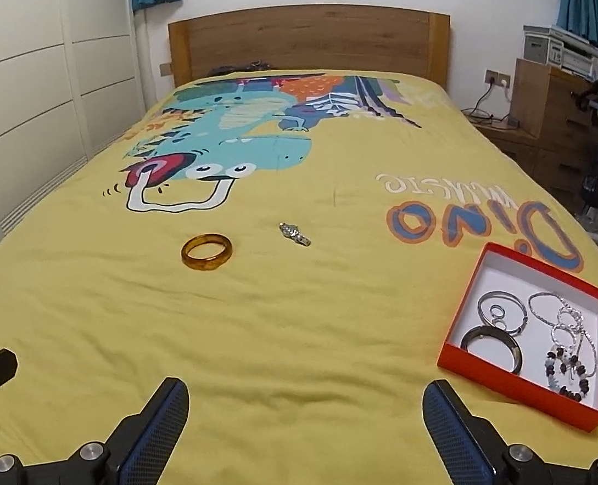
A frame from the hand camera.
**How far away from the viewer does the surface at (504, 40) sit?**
1453 millimeters.

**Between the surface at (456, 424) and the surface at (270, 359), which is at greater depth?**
That's the surface at (270, 359).

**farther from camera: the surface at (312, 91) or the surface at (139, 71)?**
I'd go with the surface at (139, 71).

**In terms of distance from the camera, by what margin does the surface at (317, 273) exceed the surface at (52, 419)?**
About 164 millimeters.

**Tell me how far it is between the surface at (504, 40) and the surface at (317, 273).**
Looks like 2000 millimeters.

